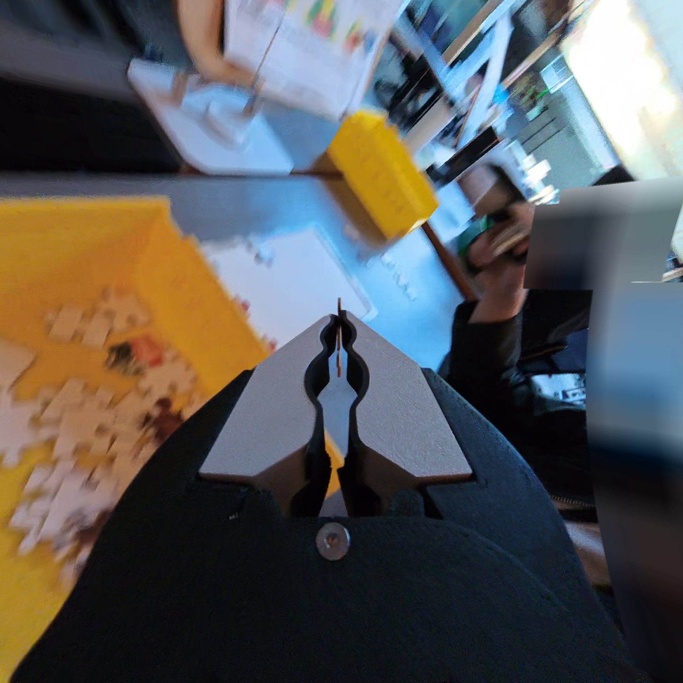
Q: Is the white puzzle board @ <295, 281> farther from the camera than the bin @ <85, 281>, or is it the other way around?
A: white puzzle board
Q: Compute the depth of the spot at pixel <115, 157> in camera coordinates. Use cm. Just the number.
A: 32.7
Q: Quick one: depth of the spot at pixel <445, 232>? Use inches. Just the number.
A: 41.1
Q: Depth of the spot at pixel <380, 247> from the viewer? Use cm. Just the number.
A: 68.7
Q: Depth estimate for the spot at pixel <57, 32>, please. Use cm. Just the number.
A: 113.8
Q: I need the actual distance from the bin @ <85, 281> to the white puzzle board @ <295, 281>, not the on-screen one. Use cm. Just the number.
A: 25.5
